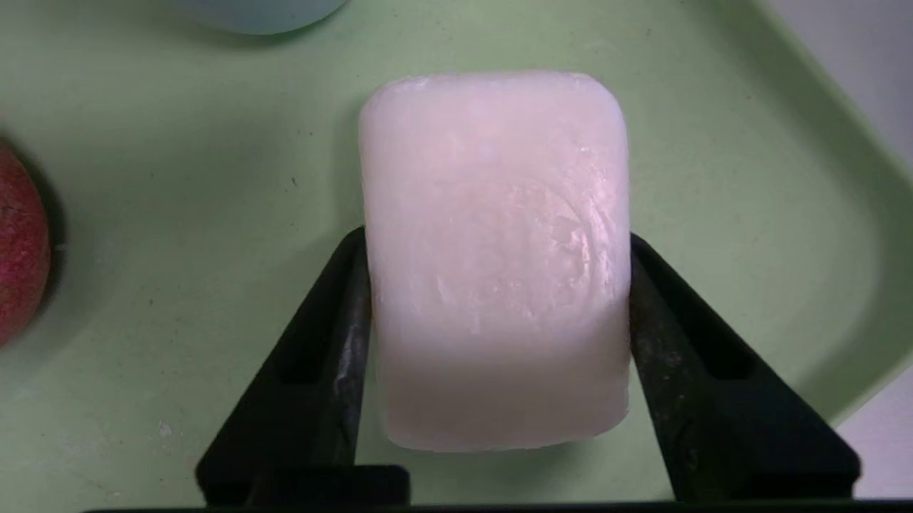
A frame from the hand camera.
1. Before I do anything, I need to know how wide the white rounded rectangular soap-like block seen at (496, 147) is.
Around 5.9cm across.
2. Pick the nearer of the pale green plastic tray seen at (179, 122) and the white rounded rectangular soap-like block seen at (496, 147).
The white rounded rectangular soap-like block sits closer.
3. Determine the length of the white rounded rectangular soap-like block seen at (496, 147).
8.6cm, roughly.
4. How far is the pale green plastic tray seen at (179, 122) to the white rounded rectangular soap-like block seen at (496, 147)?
Best guess: 8.9cm.
